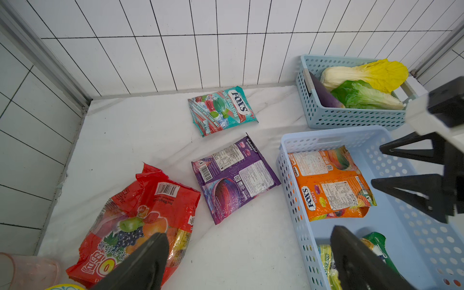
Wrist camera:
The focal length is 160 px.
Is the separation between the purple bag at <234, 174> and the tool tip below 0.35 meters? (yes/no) yes
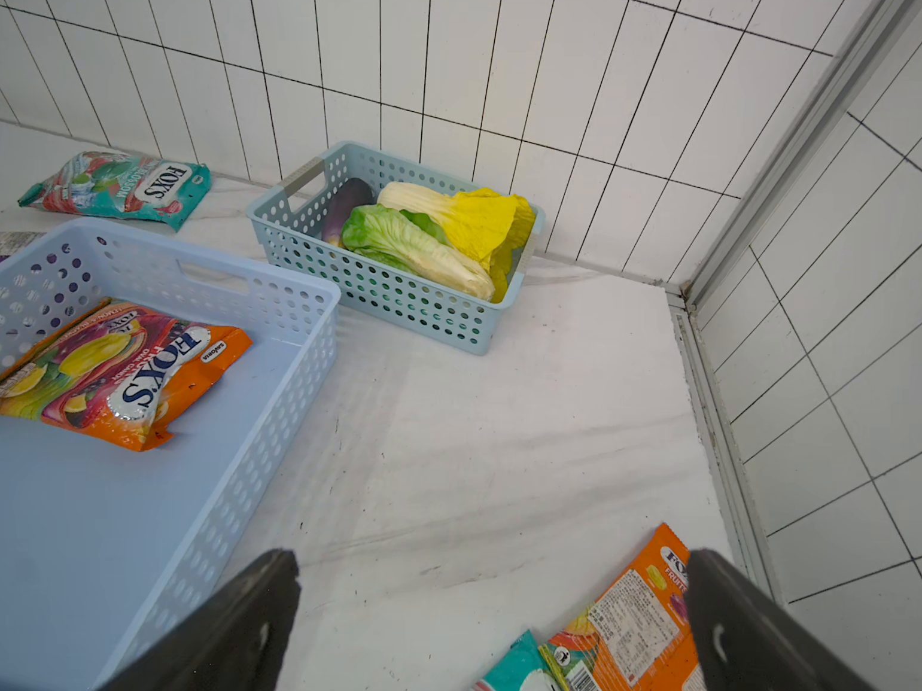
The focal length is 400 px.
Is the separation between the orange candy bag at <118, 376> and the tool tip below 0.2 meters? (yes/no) no
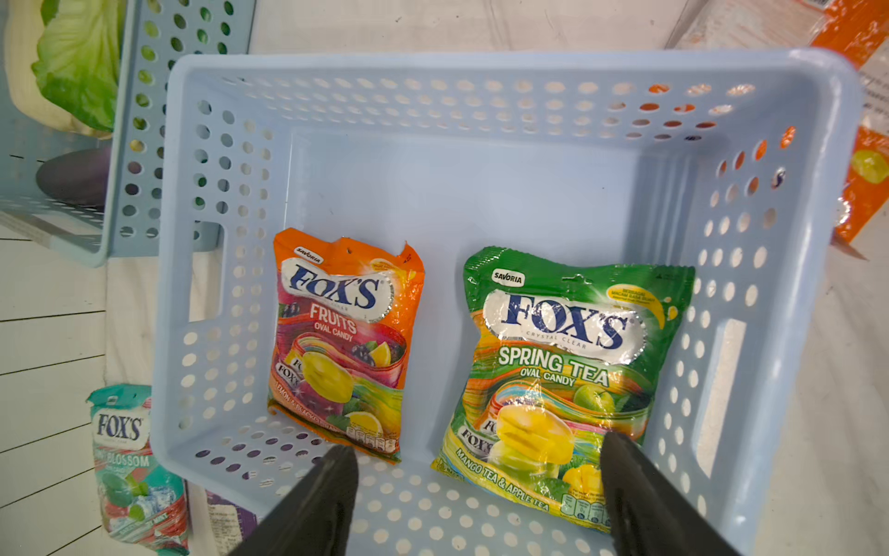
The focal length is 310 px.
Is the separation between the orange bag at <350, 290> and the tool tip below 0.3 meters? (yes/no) yes
